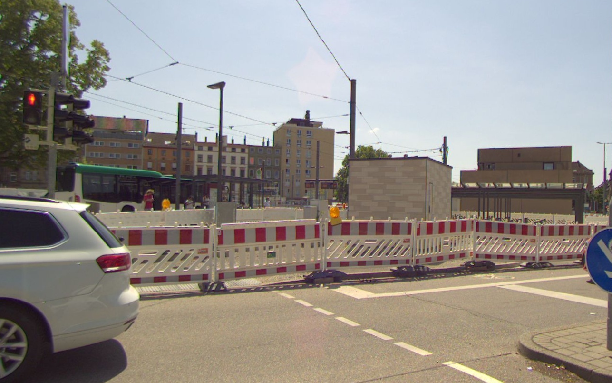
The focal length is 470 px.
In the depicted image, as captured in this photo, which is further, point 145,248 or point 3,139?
point 3,139

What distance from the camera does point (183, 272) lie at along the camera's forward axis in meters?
8.14

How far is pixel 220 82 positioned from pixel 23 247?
10674 millimetres

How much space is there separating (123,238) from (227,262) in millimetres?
7672

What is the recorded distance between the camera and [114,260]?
13.3 feet

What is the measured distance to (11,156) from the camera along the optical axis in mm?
45663

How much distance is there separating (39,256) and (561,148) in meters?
50.7

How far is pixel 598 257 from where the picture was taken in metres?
4.33

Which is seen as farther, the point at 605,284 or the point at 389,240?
the point at 389,240

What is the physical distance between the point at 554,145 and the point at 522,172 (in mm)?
9941

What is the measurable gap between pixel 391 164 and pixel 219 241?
321 inches

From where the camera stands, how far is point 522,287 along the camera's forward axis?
319 inches

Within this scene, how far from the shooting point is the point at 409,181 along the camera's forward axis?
1490cm

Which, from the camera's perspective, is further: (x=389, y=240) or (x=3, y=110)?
(x=3, y=110)

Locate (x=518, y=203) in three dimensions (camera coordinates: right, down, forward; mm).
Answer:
(18335, 961, 39460)

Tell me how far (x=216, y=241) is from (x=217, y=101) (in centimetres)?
637

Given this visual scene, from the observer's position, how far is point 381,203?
15.3m

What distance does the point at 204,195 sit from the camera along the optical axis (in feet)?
98.4

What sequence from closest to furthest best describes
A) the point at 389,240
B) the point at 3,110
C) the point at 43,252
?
the point at 43,252
the point at 389,240
the point at 3,110

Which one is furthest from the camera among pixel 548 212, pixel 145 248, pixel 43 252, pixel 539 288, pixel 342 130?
pixel 548 212

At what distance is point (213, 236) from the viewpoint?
8.10 meters

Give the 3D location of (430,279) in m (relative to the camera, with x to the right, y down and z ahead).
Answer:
(2.51, 1.70, 9.27)

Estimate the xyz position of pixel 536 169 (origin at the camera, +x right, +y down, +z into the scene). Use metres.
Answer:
(19.59, -1.79, 38.81)
